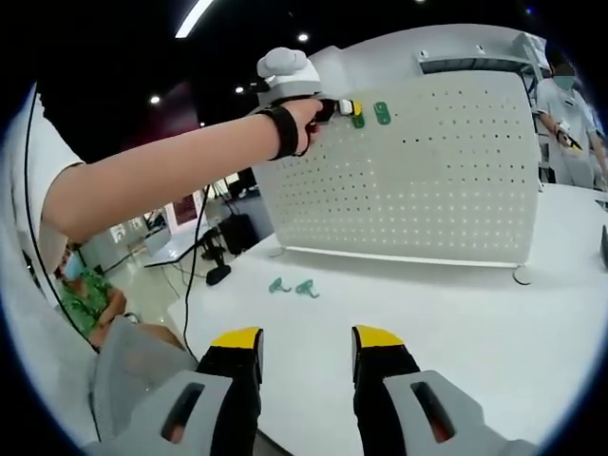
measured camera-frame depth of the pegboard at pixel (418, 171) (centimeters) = 31
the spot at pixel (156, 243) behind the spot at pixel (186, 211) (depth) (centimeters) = 244
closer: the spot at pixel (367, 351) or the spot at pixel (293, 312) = spot at pixel (367, 351)
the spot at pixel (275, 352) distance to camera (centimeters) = 29
